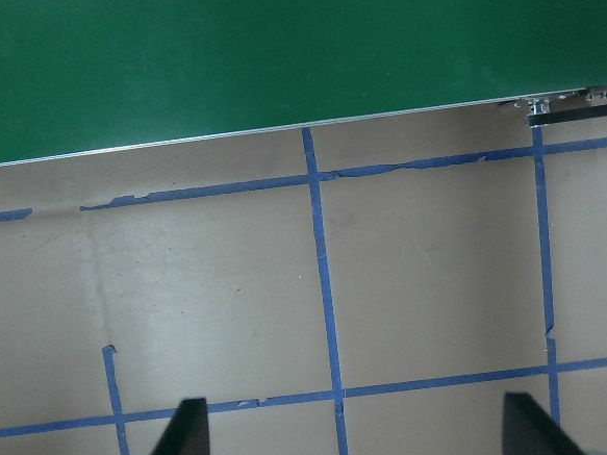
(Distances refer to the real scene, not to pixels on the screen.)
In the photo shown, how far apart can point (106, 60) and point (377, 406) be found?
44.2 centimetres

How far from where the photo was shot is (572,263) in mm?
512

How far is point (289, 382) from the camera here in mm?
534

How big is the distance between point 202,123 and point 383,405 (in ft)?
1.172

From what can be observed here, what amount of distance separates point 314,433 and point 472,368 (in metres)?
0.190

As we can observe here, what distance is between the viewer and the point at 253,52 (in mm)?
421

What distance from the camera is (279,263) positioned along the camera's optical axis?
52.1 cm

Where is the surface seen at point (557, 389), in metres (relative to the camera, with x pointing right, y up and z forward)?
(0.283, -0.181, 0.527)

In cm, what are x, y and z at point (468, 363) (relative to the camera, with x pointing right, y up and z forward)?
(18.2, -15.1, 52.7)

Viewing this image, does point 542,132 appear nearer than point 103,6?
No

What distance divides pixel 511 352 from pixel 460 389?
0.229 feet

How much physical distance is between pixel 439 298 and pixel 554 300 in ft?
0.412

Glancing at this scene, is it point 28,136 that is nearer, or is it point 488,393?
point 28,136

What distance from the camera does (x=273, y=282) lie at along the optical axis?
524 mm

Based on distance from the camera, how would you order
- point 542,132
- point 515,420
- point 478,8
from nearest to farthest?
1. point 515,420
2. point 478,8
3. point 542,132

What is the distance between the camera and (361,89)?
421mm

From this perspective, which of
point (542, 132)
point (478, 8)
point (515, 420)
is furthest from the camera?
point (542, 132)

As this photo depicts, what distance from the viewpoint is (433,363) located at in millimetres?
528

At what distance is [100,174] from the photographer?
0.516 m

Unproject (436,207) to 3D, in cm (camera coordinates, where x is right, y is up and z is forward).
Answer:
(14.2, 2.1, 51.0)

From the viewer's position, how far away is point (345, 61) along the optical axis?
420 millimetres

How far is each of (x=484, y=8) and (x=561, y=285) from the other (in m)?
0.299

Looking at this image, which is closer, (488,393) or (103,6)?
(103,6)
